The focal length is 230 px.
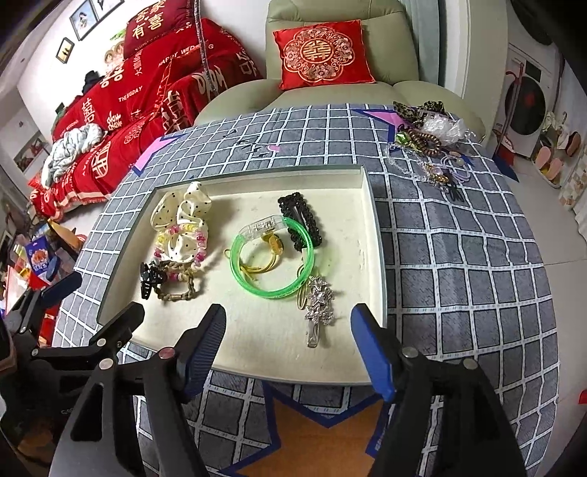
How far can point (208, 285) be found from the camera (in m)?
0.22

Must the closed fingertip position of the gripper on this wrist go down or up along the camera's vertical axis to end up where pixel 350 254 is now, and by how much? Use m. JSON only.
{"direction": "up", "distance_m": 0.033}

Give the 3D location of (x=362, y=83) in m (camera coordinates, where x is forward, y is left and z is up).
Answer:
(0.691, -0.303, 0.680)

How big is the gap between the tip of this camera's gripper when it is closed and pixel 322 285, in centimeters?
7.3

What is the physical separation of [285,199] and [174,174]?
0.786 feet

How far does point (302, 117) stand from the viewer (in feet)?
1.24

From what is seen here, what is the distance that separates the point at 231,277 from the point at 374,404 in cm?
17.4

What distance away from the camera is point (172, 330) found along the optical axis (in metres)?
0.20

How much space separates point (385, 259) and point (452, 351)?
4.31 inches

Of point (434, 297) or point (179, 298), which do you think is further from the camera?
point (179, 298)

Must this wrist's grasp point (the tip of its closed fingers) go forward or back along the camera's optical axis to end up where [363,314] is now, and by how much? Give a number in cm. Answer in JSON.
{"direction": "back", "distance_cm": 2.9}

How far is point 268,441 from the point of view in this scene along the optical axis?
0.439ft

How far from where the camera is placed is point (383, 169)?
0.862ft

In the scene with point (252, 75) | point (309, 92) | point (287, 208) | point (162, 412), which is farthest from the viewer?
point (252, 75)

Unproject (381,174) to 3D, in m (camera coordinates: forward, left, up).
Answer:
(0.258, -0.119, 0.096)

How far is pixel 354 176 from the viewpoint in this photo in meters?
0.24

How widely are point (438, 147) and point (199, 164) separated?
389mm

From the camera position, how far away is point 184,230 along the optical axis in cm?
22.8

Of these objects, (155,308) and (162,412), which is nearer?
(162,412)

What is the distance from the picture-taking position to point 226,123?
1.419 ft

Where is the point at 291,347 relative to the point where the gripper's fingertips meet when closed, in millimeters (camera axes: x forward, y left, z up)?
(45, -2, -43)

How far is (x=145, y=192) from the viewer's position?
35.2 cm

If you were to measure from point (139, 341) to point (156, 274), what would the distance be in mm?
81

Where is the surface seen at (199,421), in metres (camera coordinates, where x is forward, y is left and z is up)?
(0.148, 0.079, -0.153)

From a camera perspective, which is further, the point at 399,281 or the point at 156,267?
the point at 156,267

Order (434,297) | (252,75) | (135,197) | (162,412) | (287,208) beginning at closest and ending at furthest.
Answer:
(162,412), (434,297), (287,208), (135,197), (252,75)

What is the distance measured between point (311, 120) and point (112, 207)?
0.43m
